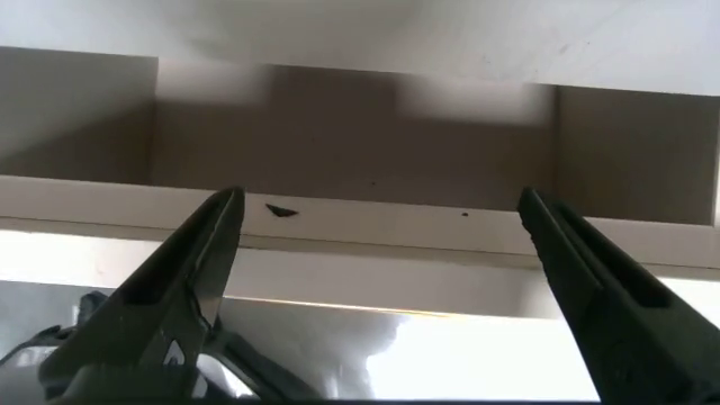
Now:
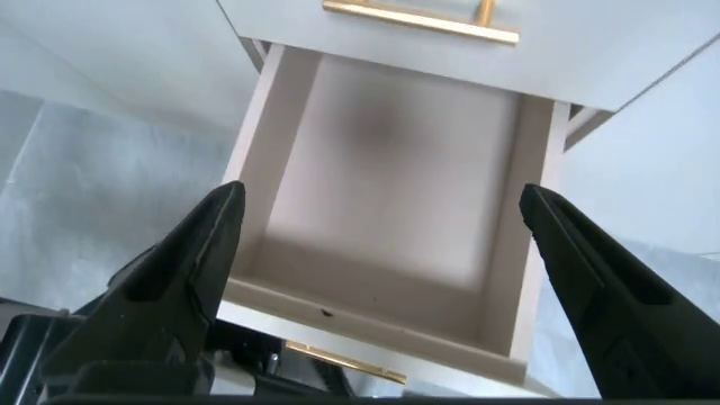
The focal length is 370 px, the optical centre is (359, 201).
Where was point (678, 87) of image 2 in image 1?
out of view
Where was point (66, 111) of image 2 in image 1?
out of view
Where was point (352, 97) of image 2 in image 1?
[245, 84]
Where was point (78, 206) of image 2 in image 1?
out of view
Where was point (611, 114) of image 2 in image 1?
out of view
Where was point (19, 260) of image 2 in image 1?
out of view
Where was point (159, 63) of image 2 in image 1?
out of view
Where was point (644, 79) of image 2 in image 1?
out of view
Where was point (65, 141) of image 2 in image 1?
out of view
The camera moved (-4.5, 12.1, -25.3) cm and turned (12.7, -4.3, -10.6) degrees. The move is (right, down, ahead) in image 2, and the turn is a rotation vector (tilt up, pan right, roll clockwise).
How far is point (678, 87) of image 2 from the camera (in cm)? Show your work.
Match in image 1: out of view, so can't triangulate
Depth by eye ≈ 31.5 cm
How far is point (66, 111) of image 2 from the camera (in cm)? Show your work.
Match in image 1: out of view, so can't triangulate
Depth by eye ≈ 101.0 cm
